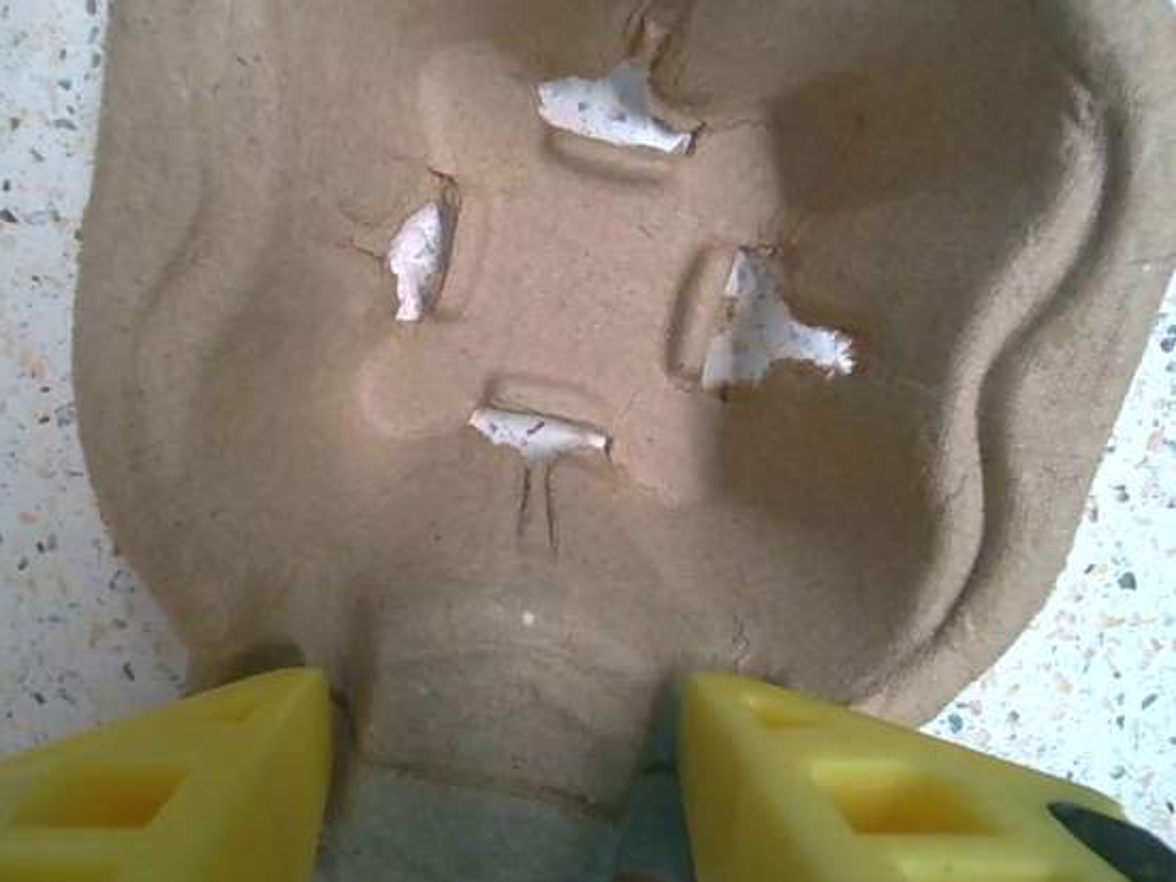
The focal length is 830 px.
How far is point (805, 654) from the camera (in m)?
0.090
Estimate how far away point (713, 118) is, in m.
0.118
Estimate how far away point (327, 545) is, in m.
0.094
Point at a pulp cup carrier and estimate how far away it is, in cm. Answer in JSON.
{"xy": [624, 325], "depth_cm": 12.4}
